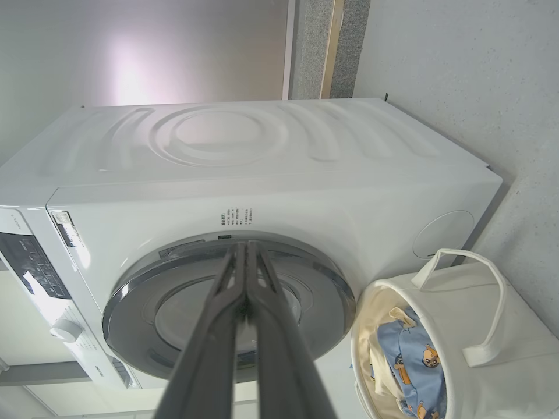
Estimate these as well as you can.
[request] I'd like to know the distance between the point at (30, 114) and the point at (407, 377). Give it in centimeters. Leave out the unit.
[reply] 151.4
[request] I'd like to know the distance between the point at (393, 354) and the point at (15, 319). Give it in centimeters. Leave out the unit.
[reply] 176.2
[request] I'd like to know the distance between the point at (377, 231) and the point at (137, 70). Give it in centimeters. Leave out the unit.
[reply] 112.9
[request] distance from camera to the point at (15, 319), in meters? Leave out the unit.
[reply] 1.291
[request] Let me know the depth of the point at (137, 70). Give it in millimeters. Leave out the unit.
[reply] 1101
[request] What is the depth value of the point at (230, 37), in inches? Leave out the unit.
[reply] 44.8
